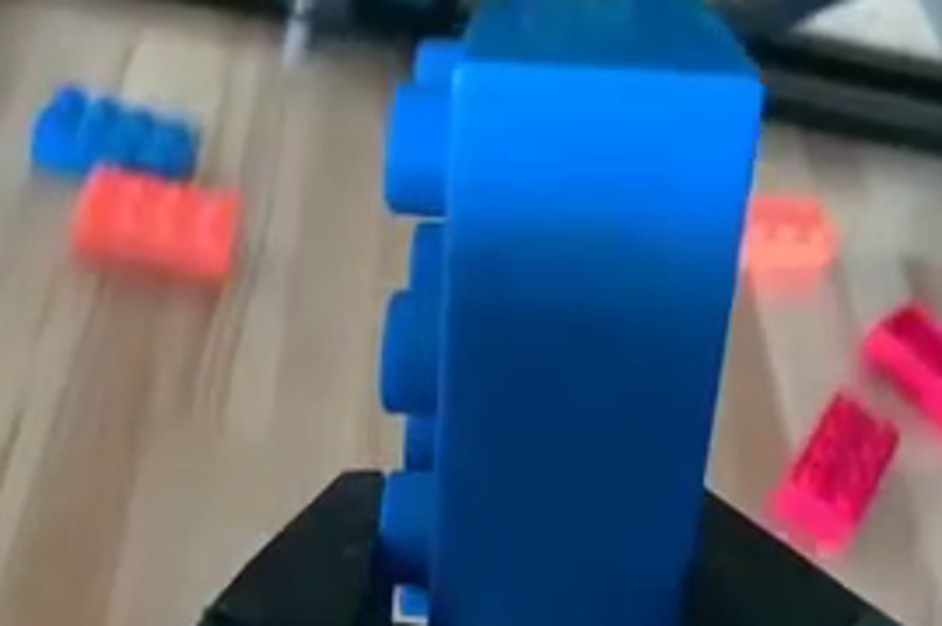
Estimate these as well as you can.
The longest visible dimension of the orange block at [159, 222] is six centimetres.
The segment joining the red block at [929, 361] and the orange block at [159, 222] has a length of thirty-four centimetres.
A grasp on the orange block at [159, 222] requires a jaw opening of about three centimetres.
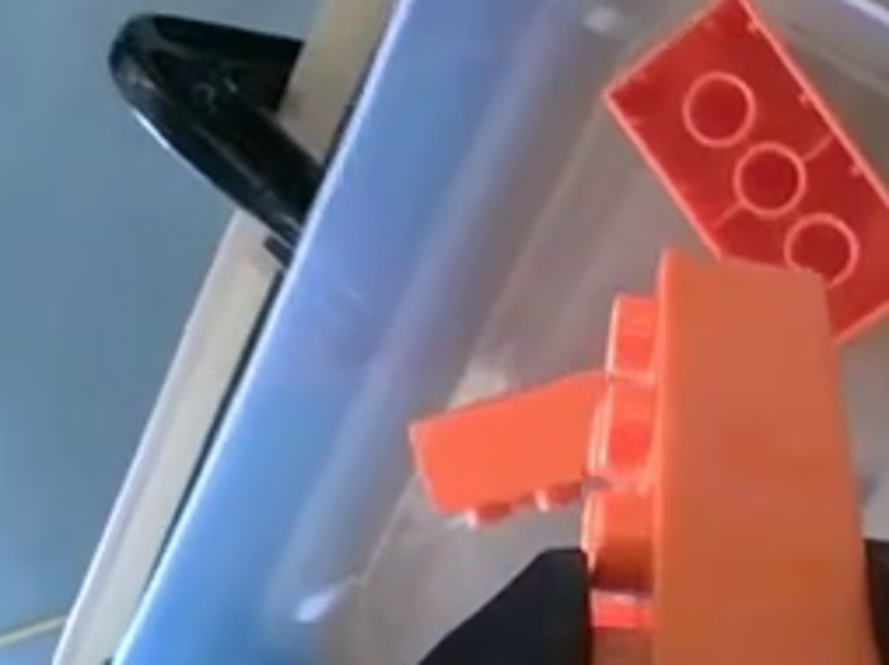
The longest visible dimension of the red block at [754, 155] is six centimetres.
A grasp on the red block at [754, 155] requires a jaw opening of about three centimetres.
